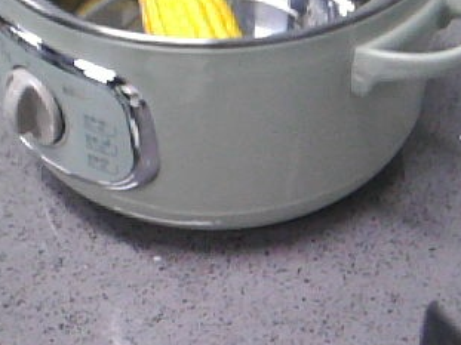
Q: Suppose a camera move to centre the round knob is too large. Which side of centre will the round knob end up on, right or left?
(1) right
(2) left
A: (1)
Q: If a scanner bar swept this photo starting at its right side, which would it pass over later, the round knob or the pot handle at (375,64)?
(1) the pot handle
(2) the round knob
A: (2)
